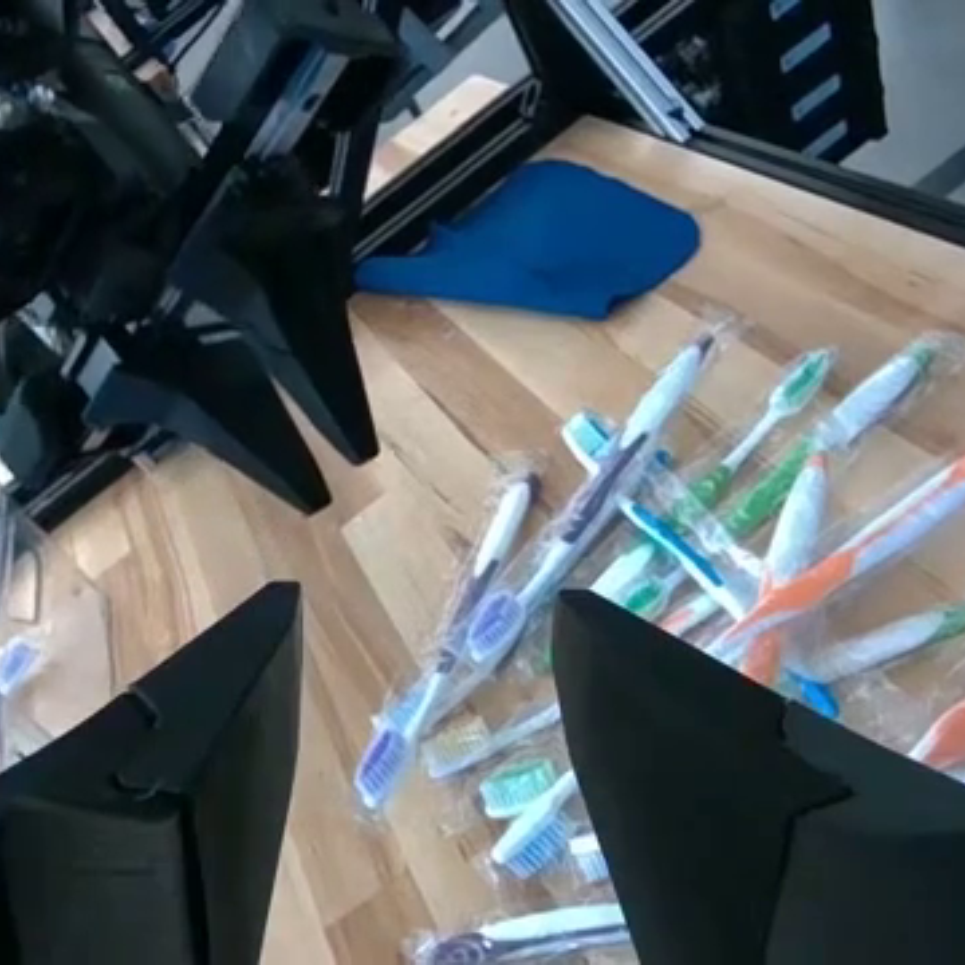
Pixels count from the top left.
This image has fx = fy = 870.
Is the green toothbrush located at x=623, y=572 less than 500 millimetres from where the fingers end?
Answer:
yes
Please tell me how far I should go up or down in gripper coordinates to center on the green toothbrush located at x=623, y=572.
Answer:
down by 107 millimetres
